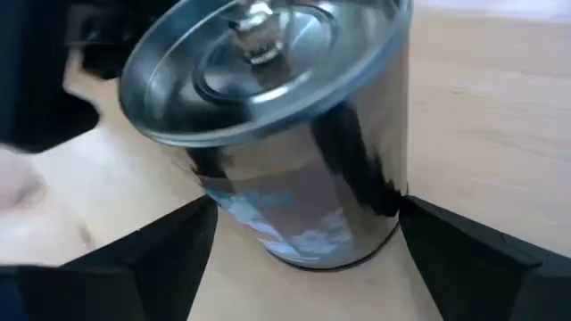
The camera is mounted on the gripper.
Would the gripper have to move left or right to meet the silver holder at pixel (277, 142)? left
